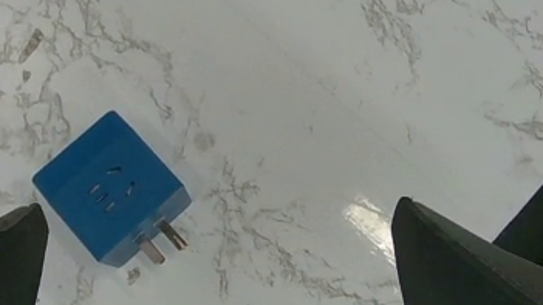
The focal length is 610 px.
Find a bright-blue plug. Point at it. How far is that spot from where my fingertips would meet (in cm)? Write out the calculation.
Where the fingertips would meet: at (217, 218), depth ≈ 14.9 cm
Bright-blue plug: at (112, 189), depth ≈ 31.7 cm
Ahead = object depth - fingertip depth = 31.7 - 14.9 = 16.8 cm
Right of the fingertips ≈ -5.7 cm
Down from the fingertips ≈ 0.6 cm
Distance = √(ahead² + right² + down²) = √(16.8² + (-5.7)² + 0.6²) = 17.8 cm
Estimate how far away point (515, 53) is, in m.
0.39
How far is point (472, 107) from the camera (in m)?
0.38
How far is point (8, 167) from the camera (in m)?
0.38
